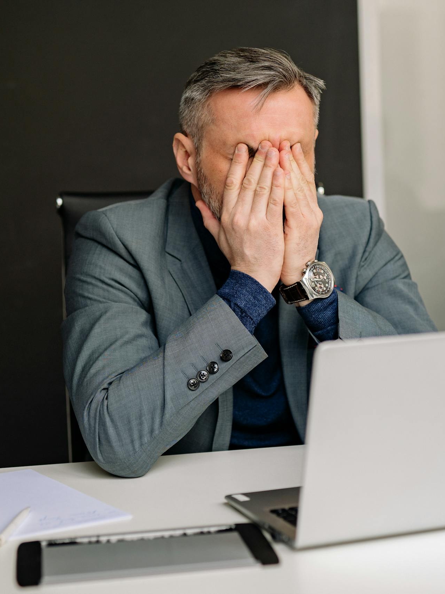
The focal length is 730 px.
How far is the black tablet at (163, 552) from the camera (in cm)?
70.3
